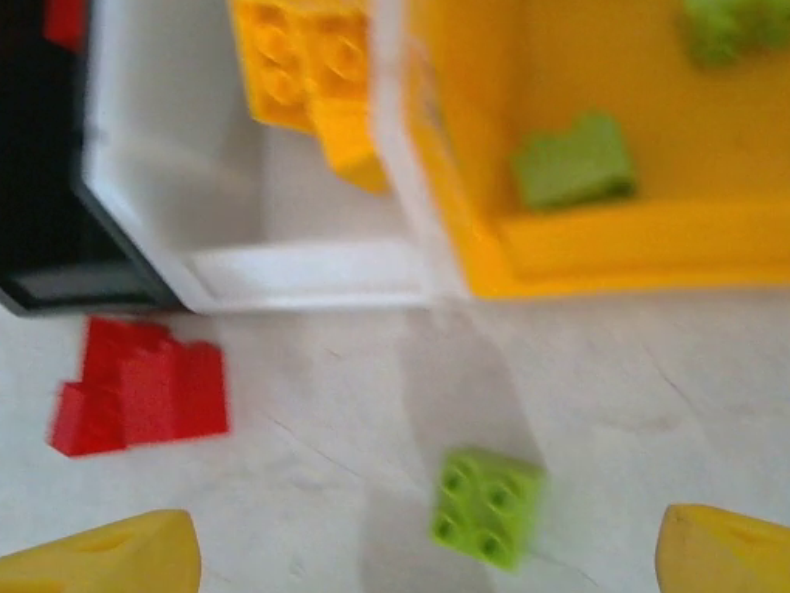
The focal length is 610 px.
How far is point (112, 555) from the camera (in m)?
0.07
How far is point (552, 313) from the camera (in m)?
0.21
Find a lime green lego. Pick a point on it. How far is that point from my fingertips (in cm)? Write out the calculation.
Where the fingertips would meet: pixel (425, 539), depth ≈ 9.3 cm
Lime green lego: pixel (490, 493), depth ≈ 19.5 cm
Ahead = object depth - fingertip depth = 19.5 - 9.3 = 10.2 cm
Right of the fingertips ≈ 2.2 cm
Down from the fingertips ≈ 2.3 cm
Straight-line distance = √(ahead² + right² + down²) = √(10.2² + 2.2² + 2.3²) = 10.7 cm
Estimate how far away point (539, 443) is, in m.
0.21
